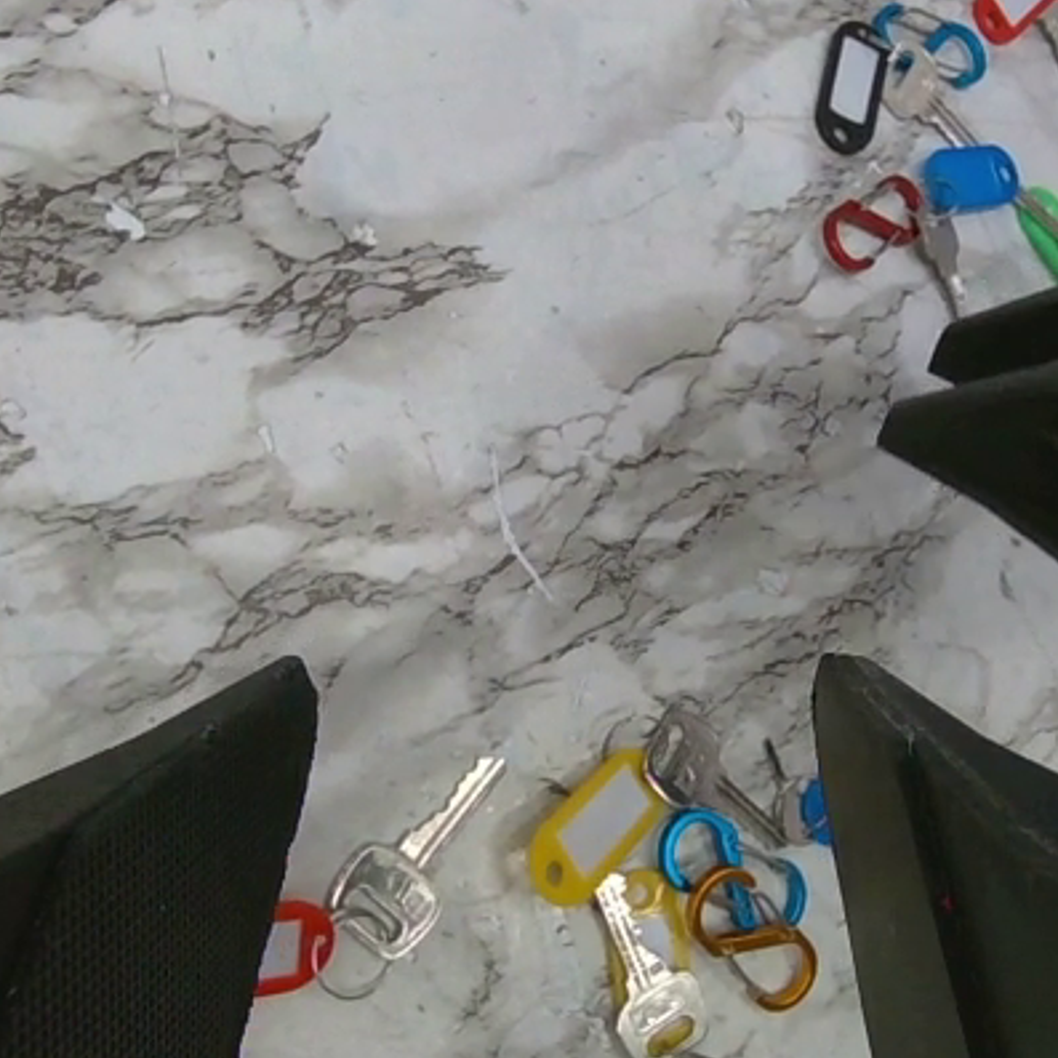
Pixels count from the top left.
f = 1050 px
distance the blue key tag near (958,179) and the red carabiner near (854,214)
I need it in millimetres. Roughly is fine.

approx. 48 mm

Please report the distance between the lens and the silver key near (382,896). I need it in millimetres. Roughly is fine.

approx. 240 mm

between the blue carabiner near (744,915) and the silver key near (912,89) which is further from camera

the silver key

